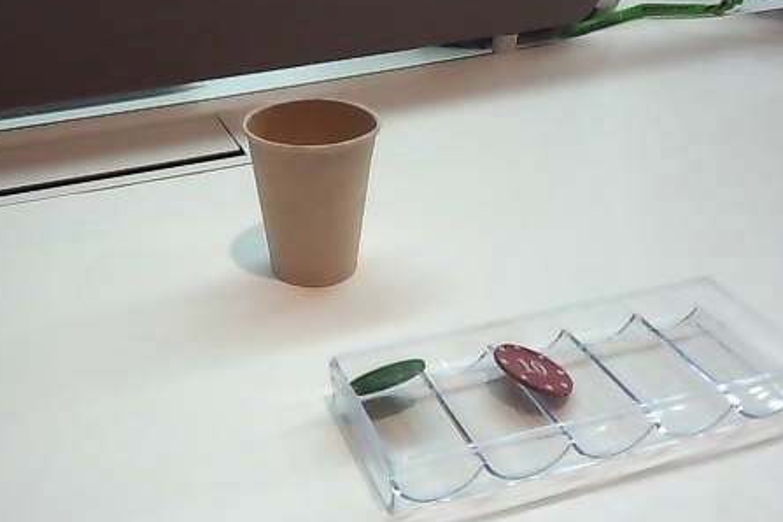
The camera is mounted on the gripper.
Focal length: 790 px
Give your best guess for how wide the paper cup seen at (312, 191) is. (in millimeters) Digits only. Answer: 60
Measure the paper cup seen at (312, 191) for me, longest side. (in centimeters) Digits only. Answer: 10.9
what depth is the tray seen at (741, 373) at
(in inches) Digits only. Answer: 14.9
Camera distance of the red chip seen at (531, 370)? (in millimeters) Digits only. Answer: 373
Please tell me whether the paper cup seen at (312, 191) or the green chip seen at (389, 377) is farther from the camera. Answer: paper cup
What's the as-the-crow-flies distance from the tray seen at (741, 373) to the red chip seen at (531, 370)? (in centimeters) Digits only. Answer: 10.1
